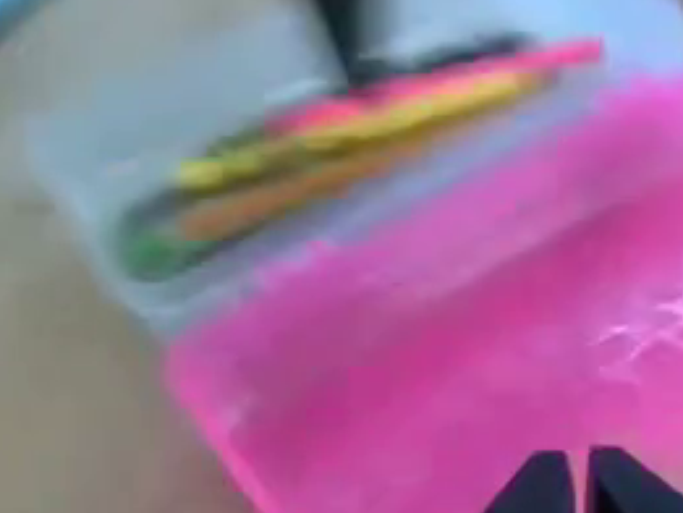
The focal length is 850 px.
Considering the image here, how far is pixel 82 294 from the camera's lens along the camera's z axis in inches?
12.34

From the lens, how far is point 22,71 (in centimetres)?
45.8

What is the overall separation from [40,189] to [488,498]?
245 millimetres

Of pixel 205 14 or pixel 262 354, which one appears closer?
pixel 262 354

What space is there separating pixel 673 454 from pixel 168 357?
154mm

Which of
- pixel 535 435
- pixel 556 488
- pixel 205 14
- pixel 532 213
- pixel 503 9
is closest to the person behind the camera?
pixel 556 488

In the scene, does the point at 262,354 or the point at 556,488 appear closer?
the point at 556,488

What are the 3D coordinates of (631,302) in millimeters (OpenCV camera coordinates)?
(82, 13, 233)

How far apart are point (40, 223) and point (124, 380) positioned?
103 mm

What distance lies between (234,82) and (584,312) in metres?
0.225

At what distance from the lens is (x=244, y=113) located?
0.382 meters

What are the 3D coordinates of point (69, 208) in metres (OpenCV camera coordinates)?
(-0.103, -0.017, 0.356)

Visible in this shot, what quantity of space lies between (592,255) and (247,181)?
123 millimetres

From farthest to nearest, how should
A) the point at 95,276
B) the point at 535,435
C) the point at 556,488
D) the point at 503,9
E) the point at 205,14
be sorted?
the point at 205,14, the point at 503,9, the point at 95,276, the point at 535,435, the point at 556,488

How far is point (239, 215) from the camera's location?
30.2 cm

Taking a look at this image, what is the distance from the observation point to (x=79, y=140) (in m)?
0.394

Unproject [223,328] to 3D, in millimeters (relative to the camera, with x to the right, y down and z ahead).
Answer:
(-34, 22, 262)

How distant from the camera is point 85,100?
1.381 feet

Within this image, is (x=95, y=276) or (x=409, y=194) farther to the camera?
(x=95, y=276)

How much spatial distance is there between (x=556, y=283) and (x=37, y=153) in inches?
9.69

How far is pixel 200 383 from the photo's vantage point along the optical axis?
25.0cm

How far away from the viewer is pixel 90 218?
0.346 metres

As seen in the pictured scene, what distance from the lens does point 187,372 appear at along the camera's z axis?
10.10 inches
